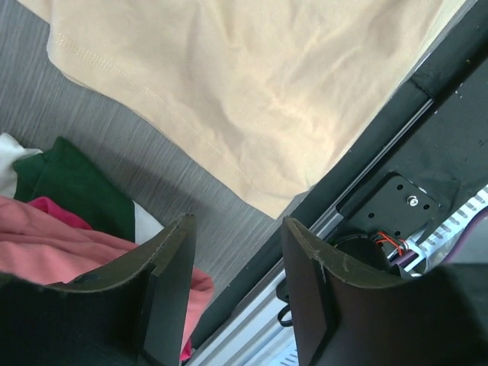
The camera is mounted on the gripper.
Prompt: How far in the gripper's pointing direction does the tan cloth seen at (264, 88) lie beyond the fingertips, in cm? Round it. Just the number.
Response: 15

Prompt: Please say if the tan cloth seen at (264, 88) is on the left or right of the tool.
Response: right

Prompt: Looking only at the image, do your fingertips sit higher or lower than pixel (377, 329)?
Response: higher

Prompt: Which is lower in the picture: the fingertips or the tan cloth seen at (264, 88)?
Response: the fingertips

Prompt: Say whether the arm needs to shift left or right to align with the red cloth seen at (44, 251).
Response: left

